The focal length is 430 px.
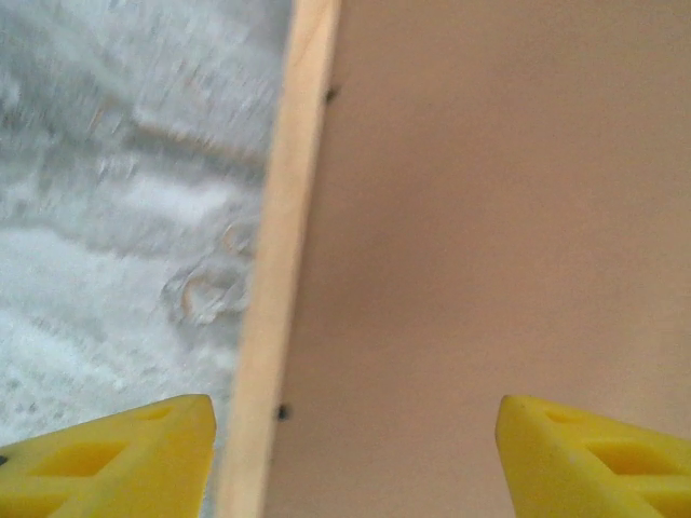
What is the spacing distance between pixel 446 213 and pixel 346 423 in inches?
3.67

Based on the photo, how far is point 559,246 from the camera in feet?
0.607

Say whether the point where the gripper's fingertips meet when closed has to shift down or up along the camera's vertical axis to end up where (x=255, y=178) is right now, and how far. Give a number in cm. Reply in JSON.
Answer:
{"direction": "up", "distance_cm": 6.6}

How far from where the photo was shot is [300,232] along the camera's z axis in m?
0.153

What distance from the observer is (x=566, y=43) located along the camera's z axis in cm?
19.0

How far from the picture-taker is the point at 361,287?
16.7cm

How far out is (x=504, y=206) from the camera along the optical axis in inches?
7.11

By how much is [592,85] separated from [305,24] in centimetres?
13.3

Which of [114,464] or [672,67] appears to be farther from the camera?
[672,67]

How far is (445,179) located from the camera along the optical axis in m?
0.176

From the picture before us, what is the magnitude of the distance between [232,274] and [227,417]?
0.053 metres

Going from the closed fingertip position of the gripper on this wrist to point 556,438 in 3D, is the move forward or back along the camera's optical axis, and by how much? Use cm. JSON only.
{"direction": "back", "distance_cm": 2.4}

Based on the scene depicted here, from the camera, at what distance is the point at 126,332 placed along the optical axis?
0.149 metres

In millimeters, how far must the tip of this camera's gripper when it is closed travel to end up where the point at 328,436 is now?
77

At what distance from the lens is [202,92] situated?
158 mm

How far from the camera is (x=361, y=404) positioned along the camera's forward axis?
16.5 cm

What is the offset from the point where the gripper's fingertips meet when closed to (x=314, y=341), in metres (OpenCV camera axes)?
(-0.015, -0.004, 0.069)

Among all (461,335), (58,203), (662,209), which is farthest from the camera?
(662,209)

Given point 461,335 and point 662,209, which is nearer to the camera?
point 461,335

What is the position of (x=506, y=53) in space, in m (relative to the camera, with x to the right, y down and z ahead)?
(0.068, -0.090, 0.184)

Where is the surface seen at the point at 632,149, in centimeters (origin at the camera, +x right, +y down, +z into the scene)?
(13.1, -5.1, 19.4)

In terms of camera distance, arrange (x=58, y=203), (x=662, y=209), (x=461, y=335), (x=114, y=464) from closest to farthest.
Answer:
(x=114, y=464)
(x=58, y=203)
(x=461, y=335)
(x=662, y=209)

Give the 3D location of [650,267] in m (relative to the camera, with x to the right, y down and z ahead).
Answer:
(0.139, 0.003, 0.194)

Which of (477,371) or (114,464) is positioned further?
(477,371)

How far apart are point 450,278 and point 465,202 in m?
0.033

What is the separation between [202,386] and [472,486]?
11.6 cm

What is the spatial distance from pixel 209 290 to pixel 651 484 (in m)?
0.137
